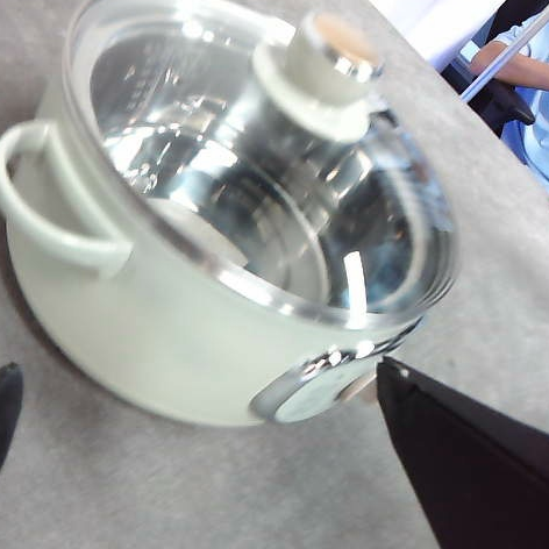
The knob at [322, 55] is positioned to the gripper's right.
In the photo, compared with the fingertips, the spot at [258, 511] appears lower.
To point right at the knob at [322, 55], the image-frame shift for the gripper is up.
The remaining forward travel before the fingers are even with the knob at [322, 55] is 14.3 cm.
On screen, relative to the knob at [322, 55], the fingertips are lower.
